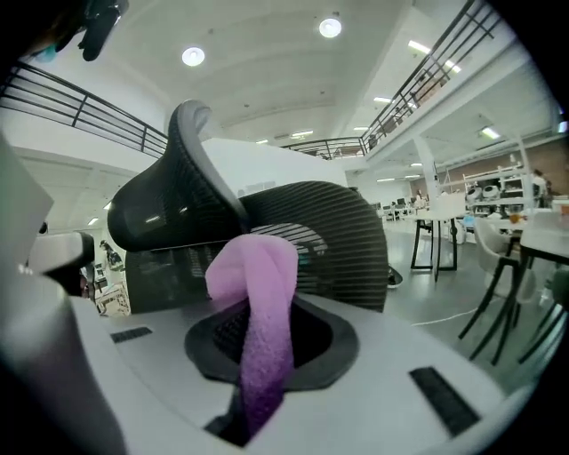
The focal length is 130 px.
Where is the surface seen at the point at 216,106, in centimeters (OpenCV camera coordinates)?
(-221.7, -416.9, 351.9)

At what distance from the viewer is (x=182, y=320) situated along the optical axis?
52 mm

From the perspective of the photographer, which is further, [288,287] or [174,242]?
[174,242]

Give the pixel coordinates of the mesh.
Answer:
(338, 231)

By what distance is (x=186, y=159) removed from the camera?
0.061 meters

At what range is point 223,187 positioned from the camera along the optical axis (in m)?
0.073

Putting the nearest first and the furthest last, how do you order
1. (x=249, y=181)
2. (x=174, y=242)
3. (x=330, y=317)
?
(x=330, y=317) < (x=174, y=242) < (x=249, y=181)

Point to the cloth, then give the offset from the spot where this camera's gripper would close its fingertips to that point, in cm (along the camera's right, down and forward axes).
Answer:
(258,321), offset (-0.7, 0.9, -3.1)

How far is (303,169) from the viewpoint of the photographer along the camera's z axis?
291.1cm

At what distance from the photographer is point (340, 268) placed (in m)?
0.076

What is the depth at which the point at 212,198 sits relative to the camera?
0.075 meters

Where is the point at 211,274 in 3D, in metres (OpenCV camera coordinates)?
(-0.056, 0.040, 0.099)

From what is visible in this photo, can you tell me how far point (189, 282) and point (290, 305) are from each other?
0.419 ft

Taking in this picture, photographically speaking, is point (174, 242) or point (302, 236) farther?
point (174, 242)

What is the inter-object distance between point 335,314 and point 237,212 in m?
0.085

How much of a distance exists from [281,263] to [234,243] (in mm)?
38

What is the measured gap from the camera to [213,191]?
7.1cm

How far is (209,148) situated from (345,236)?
12.696 feet

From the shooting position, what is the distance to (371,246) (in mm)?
70
